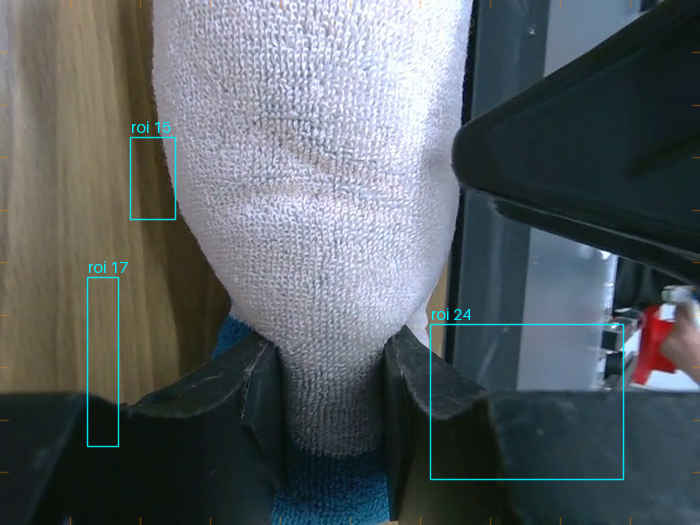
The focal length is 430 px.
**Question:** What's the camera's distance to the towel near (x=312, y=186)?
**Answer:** 9.6 centimeters.

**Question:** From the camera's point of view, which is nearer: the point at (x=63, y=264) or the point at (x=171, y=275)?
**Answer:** The point at (x=63, y=264).

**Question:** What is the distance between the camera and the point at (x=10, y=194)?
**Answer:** 10.4 centimeters.

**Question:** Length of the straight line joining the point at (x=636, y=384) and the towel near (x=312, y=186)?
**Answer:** 102.8 centimeters.

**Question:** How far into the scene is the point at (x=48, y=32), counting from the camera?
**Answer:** 10.6 centimeters.

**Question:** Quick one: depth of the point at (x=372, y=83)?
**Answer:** 9.1 centimeters.

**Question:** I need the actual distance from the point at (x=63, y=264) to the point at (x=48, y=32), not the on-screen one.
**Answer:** 5.9 centimeters.

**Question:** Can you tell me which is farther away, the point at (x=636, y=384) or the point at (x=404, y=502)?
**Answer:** The point at (x=636, y=384).

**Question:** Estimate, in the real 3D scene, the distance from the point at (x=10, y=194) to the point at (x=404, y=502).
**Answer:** 11.4 centimeters.

